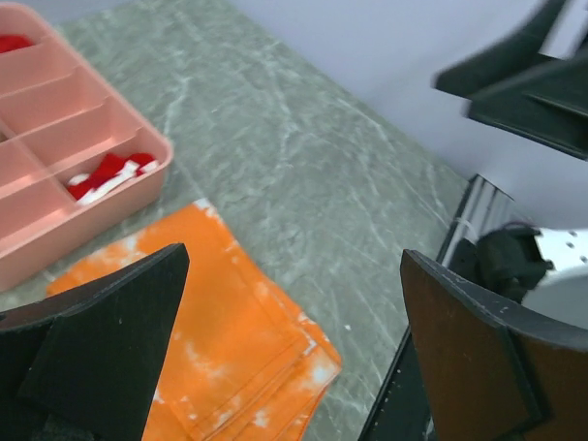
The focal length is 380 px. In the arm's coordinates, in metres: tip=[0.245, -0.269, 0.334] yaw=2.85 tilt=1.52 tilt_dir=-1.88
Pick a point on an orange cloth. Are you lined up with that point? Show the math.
Orange cloth: pixel (250, 365)
Spot straight below the gripper: (201, 391)
Offset right in the image ≈ 0.046 m
Offset up in the image ≈ 0.028 m
Image right, in the arm's axes = (cos(yaw), sin(yaw)) = (cos(2.85), sin(2.85)) = (-0.958, 0.287)
Image up, in the arm's axes = (-sin(yaw), cos(yaw)) = (-0.287, -0.958)
Move = offset right * image right + offset up * image up = 0.046 * (-0.958, 0.287) + 0.028 * (-0.287, -0.958) = (-0.052, -0.014) m
Target = tip + move = (0.245, -0.269) + (-0.052, -0.014) = (0.193, -0.283) m
Length of the move = sqrt((-0.052)^2 + (-0.014)^2) = 0.054 m
Lined up (within 0.02 m)? 0.054 >= 0.02, so no
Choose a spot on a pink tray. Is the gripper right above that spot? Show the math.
Pink tray: pixel (63, 121)
Spot straight below the gripper: (201, 391)
Offset right in the image ≈ -0.208 m
Offset up in the image ≈ 0.261 m
Image right, in the arm's axes = (cos(yaw), sin(yaw)) = (cos(2.85), sin(2.85)) = (-0.958, 0.287)
Image up, in the arm's axes = (-sin(yaw), cos(yaw)) = (-0.287, -0.958)
Move = offset right * image right + offset up * image up = -0.208 * (-0.958, 0.287) + 0.261 * (-0.287, -0.958) = (0.124, -0.310) m
Target = tip + move = (0.245, -0.269) + (0.124, -0.310) = (0.369, -0.579) m
Length of the move = sqrt(0.124^2 + (-0.310)^2) = 0.334 m
Lined up (within 0.02 m)? 0.334 >= 0.02, so no
